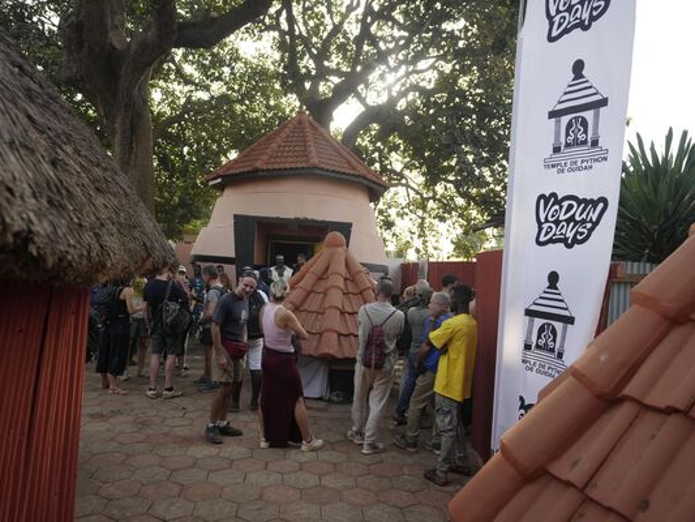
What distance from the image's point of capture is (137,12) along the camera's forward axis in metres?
12.8

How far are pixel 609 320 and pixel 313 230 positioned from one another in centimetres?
920

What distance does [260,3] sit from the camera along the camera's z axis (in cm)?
883

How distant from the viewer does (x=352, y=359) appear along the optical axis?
728 centimetres

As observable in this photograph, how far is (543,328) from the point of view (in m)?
3.56

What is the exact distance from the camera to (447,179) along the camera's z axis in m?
17.5

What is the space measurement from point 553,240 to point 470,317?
5.38 ft

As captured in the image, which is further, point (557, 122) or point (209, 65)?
point (209, 65)

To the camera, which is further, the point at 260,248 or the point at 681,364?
the point at 260,248

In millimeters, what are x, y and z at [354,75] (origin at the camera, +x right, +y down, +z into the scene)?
(214, -6405, 16188)

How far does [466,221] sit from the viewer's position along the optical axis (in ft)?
69.7

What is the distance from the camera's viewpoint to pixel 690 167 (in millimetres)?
4157

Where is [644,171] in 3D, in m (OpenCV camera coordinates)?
(2.74, -0.82, 4.42)

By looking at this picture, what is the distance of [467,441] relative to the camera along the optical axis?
6.48 m

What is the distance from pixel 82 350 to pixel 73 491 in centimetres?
103

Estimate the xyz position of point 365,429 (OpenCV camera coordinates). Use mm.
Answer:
(213, 2007, 5584)

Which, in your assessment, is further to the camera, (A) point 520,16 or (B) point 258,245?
(B) point 258,245

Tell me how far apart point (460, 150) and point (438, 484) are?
37.9 feet

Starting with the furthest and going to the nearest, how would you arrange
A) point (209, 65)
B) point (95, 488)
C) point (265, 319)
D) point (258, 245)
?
point (209, 65)
point (258, 245)
point (265, 319)
point (95, 488)

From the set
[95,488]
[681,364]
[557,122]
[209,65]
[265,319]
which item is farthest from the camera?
[209,65]

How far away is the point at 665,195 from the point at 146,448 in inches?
230

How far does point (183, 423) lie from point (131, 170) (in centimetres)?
679

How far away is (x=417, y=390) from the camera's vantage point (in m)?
5.74
